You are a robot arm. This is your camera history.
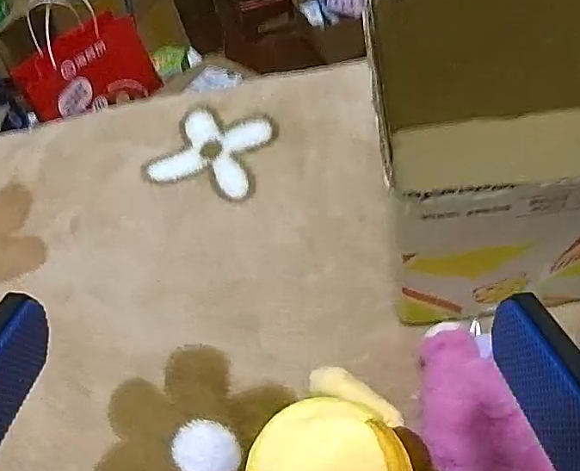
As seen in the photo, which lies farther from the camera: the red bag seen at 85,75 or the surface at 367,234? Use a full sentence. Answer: Between the red bag seen at 85,75 and the surface at 367,234, the more distant from the lens is the red bag seen at 85,75.
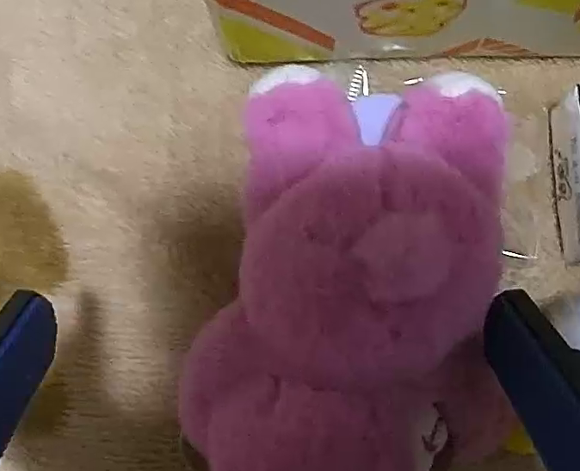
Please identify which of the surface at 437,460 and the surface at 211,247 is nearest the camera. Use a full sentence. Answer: Of the surface at 437,460 and the surface at 211,247, the shallower in depth is the surface at 437,460.
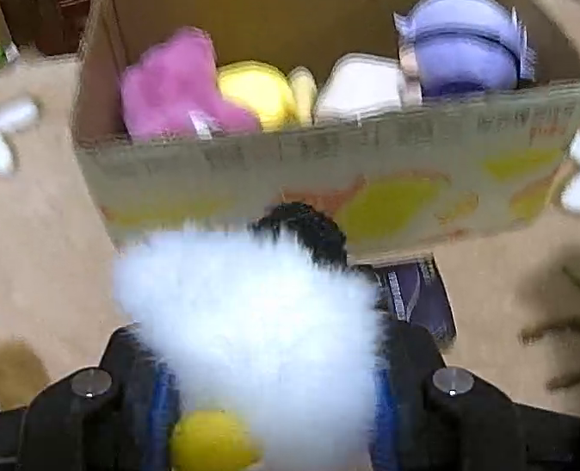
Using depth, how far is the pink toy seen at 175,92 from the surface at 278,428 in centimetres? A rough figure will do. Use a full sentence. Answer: A string stretched from the pink toy seen at 175,92 to the surface at 278,428 would measure 21 centimetres.
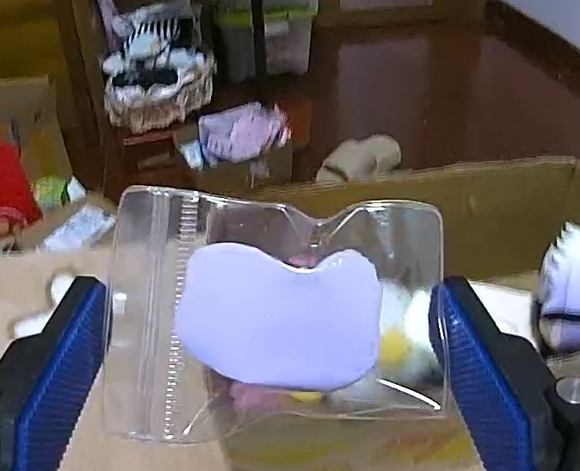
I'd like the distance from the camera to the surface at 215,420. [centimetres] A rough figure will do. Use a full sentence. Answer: Measured from the camera, the surface at 215,420 is 11 centimetres away.
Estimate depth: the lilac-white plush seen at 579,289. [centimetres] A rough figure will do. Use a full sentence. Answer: Looking through the camera, the lilac-white plush seen at 579,289 is about 26 centimetres away.
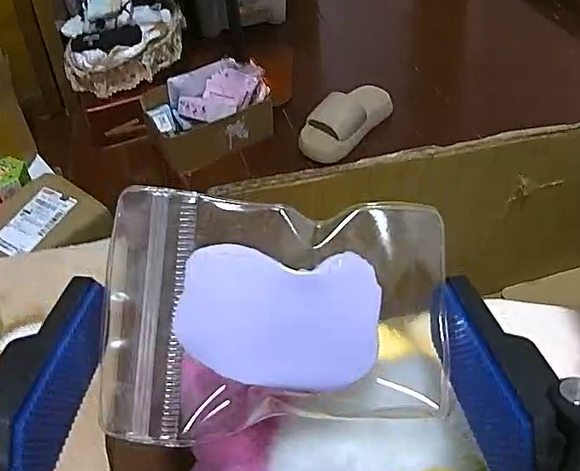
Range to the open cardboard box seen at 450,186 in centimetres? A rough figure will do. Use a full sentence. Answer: The open cardboard box seen at 450,186 appears at a camera distance of 21 centimetres.
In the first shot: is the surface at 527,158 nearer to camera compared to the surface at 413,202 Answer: no
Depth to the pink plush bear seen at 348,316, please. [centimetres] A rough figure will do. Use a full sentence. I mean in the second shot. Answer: Along the camera's viewing axis, the pink plush bear seen at 348,316 is 10 centimetres out.
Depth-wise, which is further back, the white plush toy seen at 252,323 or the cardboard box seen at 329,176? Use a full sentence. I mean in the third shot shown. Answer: Looking at the white plush toy seen at 252,323 and the cardboard box seen at 329,176, the one further back is the cardboard box.
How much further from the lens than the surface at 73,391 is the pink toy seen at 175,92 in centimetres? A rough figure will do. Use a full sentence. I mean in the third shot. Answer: The difference in camera distance, the pink toy seen at 175,92 minus the surface at 73,391, is 17 centimetres.
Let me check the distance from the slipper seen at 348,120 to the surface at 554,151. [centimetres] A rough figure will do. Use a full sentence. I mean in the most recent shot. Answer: A string stretched from the slipper seen at 348,120 to the surface at 554,151 would measure 82 centimetres.
